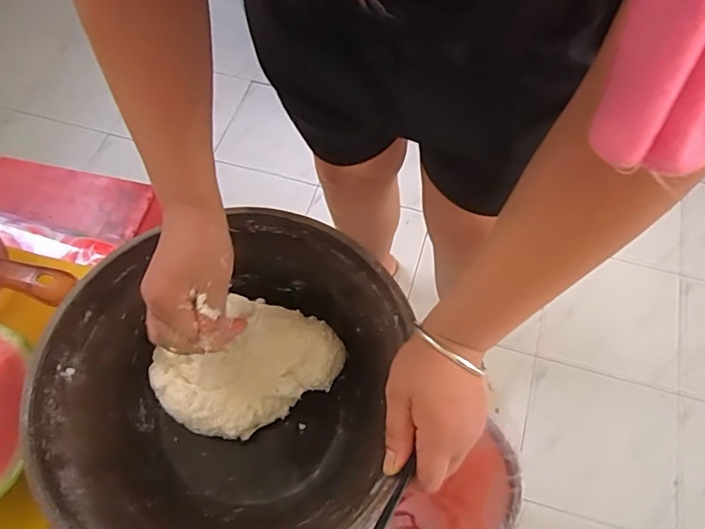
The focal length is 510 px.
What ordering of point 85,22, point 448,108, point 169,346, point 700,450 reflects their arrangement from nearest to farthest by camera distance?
1. point 85,22
2. point 169,346
3. point 448,108
4. point 700,450

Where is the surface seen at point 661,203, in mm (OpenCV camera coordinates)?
(172, -34, 288)

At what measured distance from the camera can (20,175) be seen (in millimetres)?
953

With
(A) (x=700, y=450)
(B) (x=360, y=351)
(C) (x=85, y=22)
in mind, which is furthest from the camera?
(A) (x=700, y=450)

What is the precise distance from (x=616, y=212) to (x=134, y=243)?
390mm

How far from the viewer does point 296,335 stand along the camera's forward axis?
1.563ft

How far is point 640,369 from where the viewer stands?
108.1cm

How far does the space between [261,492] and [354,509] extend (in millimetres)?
122

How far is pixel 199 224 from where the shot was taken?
0.397 m

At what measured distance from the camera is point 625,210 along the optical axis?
0.969 ft

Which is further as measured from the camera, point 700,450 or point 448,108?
point 700,450

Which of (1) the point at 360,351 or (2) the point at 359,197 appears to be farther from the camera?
(2) the point at 359,197

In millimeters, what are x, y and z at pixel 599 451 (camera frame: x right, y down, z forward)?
(494, 376, 997)

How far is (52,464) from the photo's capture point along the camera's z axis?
38.6cm

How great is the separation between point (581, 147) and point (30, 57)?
1.866 meters

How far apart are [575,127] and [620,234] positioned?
0.226ft

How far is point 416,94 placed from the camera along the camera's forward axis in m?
0.567

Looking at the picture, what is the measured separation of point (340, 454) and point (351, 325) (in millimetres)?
123

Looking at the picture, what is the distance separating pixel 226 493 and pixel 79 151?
119.0 centimetres

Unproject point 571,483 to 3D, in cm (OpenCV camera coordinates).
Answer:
(43.1, 43.2, 97.6)

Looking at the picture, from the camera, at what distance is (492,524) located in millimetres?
690

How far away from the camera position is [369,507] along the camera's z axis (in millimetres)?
355
